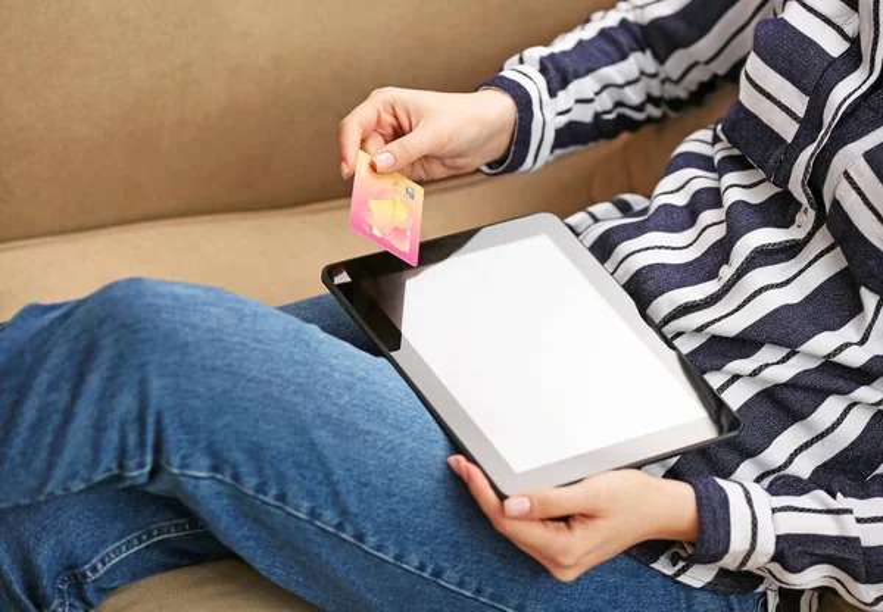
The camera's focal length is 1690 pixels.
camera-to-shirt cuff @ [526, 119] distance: 1.21 meters
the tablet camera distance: 1.05 meters
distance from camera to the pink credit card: 1.09 meters
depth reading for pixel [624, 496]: 0.98 meters
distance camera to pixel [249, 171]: 1.32 meters
